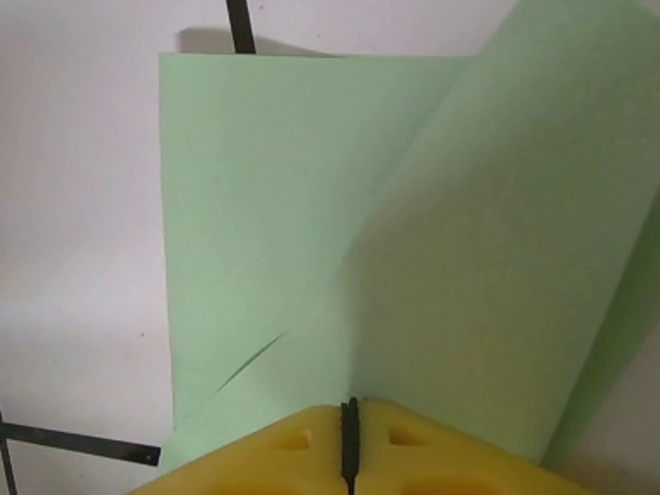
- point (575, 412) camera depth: 7.8 centimetres
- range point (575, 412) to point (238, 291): 5.2 centimetres
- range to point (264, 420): 10.7 centimetres
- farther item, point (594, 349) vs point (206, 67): point (206, 67)
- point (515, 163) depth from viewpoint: 7.5 centimetres
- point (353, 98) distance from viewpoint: 8.7 centimetres
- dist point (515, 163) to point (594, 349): 2.2 centimetres
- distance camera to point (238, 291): 10.6 centimetres
